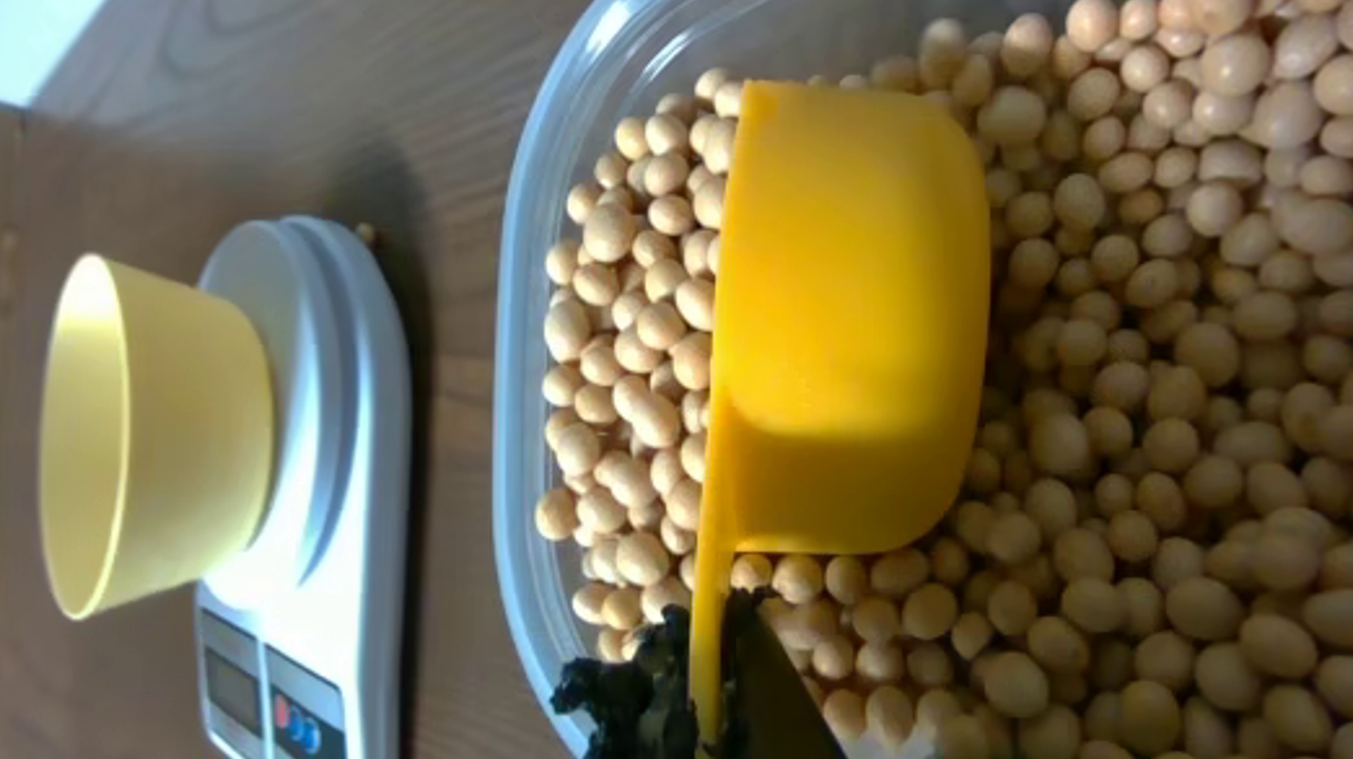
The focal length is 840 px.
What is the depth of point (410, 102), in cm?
30.6
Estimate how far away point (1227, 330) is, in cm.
10.2
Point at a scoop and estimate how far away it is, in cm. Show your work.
Pixel: (854, 291)
Edge pixels: (710, 410), (973, 432)
Span in the image = sqrt((973 - 710)^2 + (432 - 410)^2) = 264 px
Physical span: about 3.1 cm
Depth = focal length * physical span / span in the image = 840 * 3.1 / 264 = 9.9 cm
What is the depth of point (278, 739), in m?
0.313
